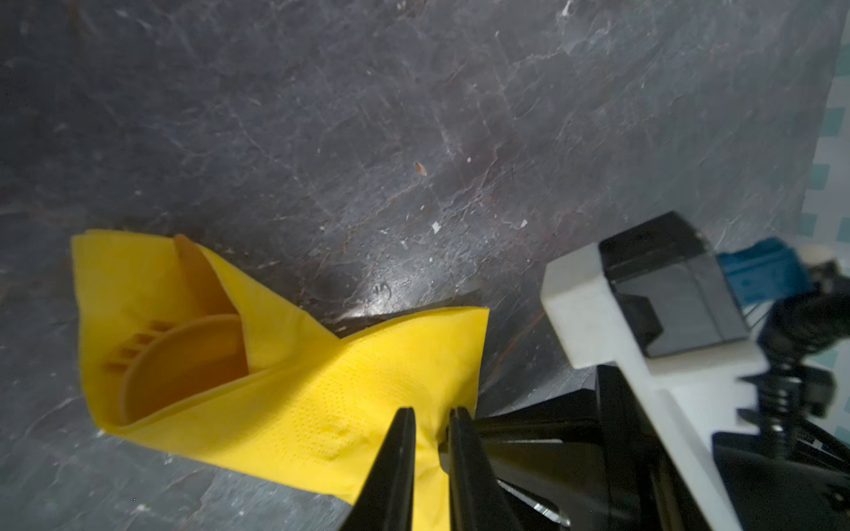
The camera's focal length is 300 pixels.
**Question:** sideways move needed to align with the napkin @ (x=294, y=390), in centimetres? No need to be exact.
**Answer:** Probably 5cm left.

